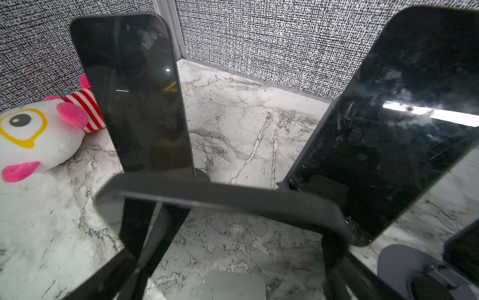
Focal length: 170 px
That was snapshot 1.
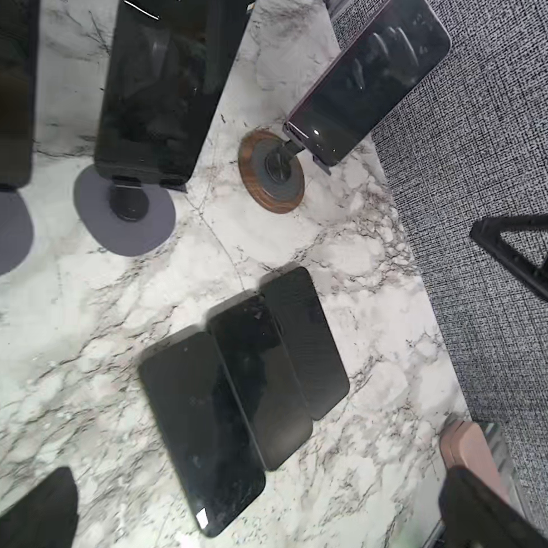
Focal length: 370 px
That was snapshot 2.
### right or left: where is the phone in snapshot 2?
left

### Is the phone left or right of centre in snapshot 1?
left

